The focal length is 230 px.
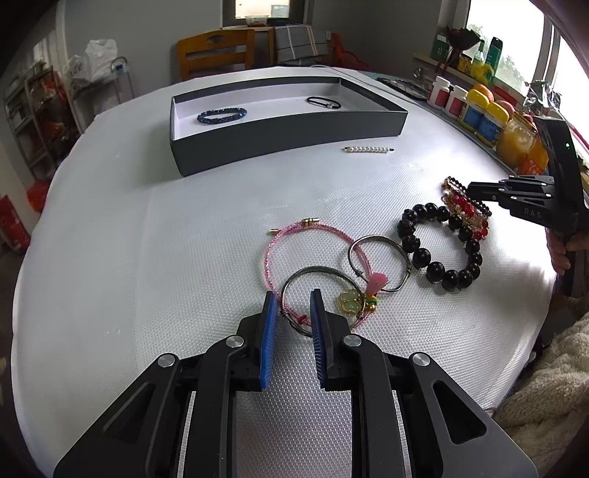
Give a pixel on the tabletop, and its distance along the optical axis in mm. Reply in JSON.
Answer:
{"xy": [147, 257], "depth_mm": 140}

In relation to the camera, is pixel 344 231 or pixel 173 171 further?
pixel 173 171

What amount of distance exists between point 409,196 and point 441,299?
106 mm

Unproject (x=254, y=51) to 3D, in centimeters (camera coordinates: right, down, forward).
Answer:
(-20.9, -99.6, 85.1)

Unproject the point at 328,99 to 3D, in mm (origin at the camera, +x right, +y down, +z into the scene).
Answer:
(57, -242, 324)

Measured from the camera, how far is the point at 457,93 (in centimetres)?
36.2

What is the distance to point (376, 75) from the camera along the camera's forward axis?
573mm

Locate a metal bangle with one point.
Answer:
[294,287]

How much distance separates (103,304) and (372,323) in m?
0.18

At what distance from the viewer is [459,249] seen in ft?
0.53

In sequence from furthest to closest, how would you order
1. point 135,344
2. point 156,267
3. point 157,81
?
1. point 157,81
2. point 156,267
3. point 135,344

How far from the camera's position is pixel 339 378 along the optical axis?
61 millimetres

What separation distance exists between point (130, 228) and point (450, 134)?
1.704ft

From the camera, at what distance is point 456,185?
0.21 metres

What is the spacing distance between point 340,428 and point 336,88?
461 millimetres

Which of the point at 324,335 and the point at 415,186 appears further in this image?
the point at 415,186

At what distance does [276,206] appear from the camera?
0.573 ft

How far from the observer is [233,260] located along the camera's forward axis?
5.68 inches

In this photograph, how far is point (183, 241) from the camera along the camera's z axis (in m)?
0.15
